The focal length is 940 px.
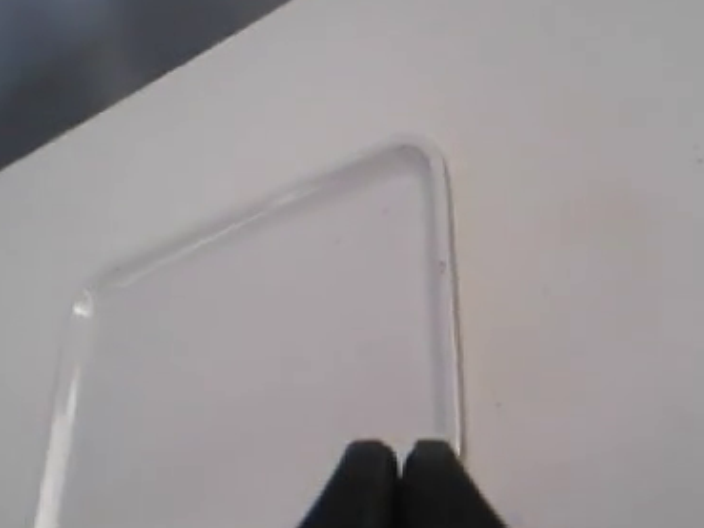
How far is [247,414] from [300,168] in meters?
0.140

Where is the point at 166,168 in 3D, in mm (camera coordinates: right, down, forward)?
(-113, -58, 584)

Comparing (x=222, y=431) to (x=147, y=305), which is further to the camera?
(x=147, y=305)

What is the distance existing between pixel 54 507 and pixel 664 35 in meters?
0.382

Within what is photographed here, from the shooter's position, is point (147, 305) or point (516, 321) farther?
point (147, 305)

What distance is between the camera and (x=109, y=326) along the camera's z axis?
54.4cm

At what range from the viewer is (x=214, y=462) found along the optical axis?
0.447 m

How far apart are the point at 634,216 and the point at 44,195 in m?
0.426

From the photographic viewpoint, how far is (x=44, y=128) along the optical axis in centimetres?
89.9

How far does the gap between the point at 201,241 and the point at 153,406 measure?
9.7 cm

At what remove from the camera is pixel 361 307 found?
438 millimetres

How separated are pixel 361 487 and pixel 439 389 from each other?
29.1cm

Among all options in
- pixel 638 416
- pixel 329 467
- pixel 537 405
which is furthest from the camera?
pixel 329 467

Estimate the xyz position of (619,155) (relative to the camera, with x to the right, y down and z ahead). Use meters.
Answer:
(0.113, -0.046, 0.395)

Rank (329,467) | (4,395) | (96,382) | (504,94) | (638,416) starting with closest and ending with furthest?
(638,416) → (329,467) → (504,94) → (96,382) → (4,395)

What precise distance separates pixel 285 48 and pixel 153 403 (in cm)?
22.4

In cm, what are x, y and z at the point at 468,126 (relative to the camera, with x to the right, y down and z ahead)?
(5.6, -6.6, 45.3)

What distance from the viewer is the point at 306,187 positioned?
19.50 inches

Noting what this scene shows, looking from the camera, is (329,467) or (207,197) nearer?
(329,467)

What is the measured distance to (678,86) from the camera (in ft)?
1.291

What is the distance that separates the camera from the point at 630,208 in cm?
38.0

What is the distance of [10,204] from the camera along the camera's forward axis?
0.675m

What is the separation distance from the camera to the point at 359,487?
0.329ft
